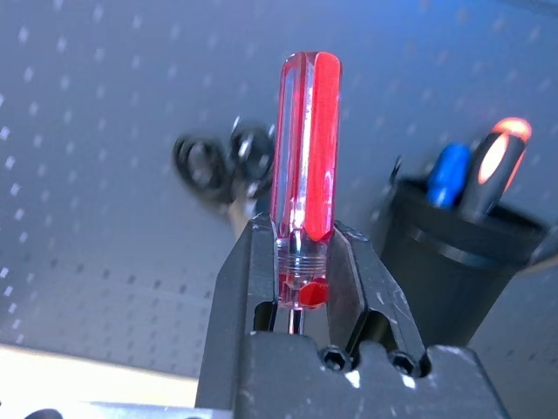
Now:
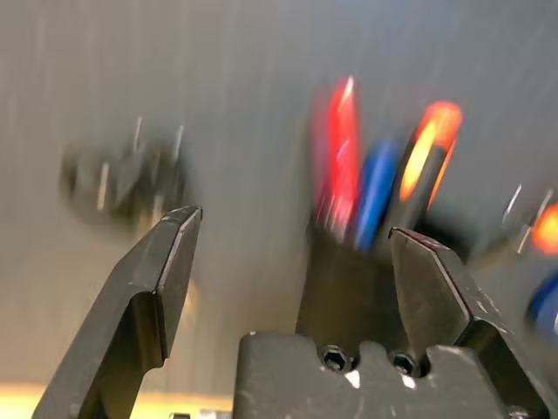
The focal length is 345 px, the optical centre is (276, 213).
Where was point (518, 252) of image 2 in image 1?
out of view
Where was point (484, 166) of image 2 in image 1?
[549, 180]
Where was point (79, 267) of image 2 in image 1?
[163, 246]
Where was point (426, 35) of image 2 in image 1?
[507, 56]
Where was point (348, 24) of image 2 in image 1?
[437, 43]
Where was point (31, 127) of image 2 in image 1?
[151, 117]
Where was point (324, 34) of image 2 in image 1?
[415, 51]
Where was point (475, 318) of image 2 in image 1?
on the gripper
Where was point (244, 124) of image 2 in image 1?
hidden
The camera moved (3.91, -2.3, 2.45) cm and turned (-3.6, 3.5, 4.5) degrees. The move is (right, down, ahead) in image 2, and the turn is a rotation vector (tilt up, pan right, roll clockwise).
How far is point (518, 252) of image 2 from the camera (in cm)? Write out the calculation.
In image 1: out of view, so can't triangulate
Estimated depth ≈ 27.8 cm
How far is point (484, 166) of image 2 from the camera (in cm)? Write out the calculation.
In image 1: (549, 180)
Lens distortion: too large to triangulate
Estimated depth ≈ 23.4 cm
